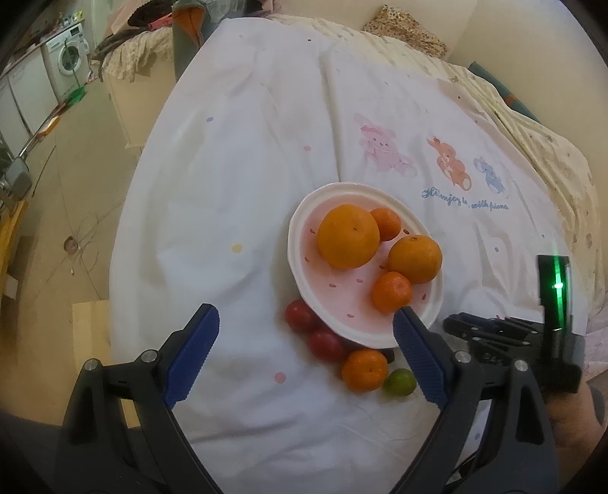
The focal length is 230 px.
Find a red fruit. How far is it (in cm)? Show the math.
Location: (300, 318)
Endpoints: (288, 304), (312, 330)
Span in the image = √((312 - 288)² + (330 - 304)²) = 35 px
True span ≈ 3.1 cm
Distance = focal length · true span / span in the image = 230 · 3.1 / 35 = 20.4 cm
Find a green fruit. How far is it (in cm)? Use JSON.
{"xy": [402, 383], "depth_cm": 18.0}
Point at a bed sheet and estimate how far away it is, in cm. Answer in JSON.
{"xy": [275, 112], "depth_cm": 33.2}
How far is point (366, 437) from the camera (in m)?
0.158
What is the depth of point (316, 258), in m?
0.242
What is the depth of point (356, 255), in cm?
21.7
